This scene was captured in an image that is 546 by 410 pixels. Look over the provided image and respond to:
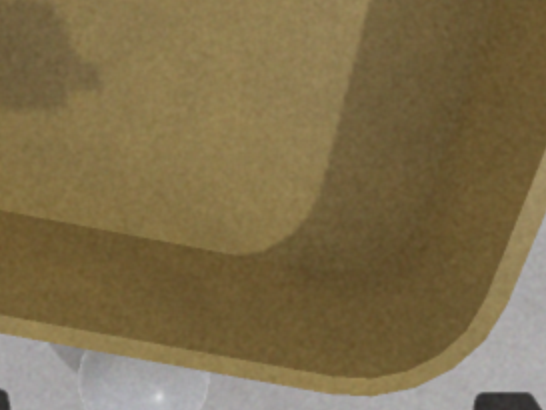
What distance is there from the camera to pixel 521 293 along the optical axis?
0.959 ft

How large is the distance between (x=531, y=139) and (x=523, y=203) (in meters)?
0.02

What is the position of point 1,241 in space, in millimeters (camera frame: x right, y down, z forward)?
(-109, 14, 245)

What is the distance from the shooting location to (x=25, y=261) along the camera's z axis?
0.771 ft

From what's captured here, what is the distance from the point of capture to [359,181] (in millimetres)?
269

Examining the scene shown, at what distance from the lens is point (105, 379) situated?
24.7 cm

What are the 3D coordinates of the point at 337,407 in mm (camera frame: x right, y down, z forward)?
(32, 101, 314)

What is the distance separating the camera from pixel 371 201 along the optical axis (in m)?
0.27

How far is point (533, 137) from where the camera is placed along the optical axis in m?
0.19

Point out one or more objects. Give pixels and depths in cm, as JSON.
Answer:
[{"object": "ball", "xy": [139, 397], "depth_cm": 24.4}, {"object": "bin", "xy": [177, 87], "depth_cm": 25.3}]

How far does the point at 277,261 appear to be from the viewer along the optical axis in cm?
28.1

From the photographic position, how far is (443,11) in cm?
24.6
